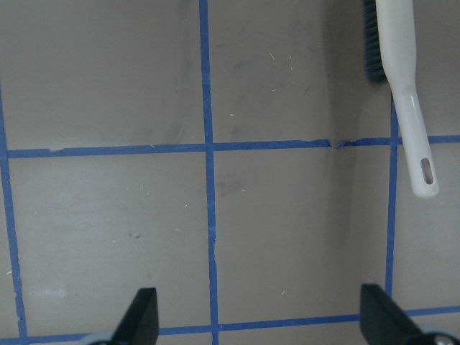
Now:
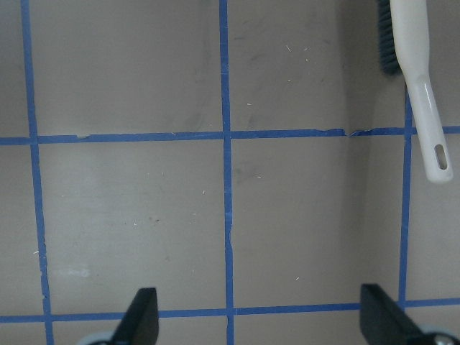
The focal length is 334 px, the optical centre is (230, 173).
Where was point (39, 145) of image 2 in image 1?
[10, 160]
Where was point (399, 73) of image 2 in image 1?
[385, 82]
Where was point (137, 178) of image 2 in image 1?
[115, 193]
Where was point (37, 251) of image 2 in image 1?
[10, 272]
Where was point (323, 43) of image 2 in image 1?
[307, 51]
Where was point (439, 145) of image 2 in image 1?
[425, 159]
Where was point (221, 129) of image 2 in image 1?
[203, 141]
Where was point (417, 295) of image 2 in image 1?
[404, 305]
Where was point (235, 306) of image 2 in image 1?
[220, 322]
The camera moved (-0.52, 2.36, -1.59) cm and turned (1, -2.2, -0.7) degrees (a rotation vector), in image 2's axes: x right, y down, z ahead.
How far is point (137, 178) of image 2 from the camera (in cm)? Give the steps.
In image 1: (115, 193)
Lens distortion: small
With the camera's turn undone = (115, 193) rotated by (-1, 2.2, 0.7) degrees = (129, 197)
Shift in y = 197 − 178 = 19 px
Pixels from centre = 197 − 173 = 24 px
Depth = (focal length × move down − pixels from centre × move ahead) / shift = (334 × 2.36 − 24 × (-1.59)) / 19 = (788.24 − (-38.16)) / 19 = 826.4 / 19 = 43.5 cm
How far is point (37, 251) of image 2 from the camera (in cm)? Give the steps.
In image 1: (10, 272)
Lens distortion: small
With the camera's turn undone = (10, 272) rotated by (-1, 2.2, 0.7) degrees = (26, 273)
Shift in y = 273 − 251 = 22 px
Pixels from centre = 273 − 173 = 100 px
Depth = (focal length × move down − pixels from centre × move ahead) / shift = (334 × 2.36 − 100 × (-1.59)) / 22 = (788.24 − (-159)) / 22 = 947.24 / 22 = 43.1 cm
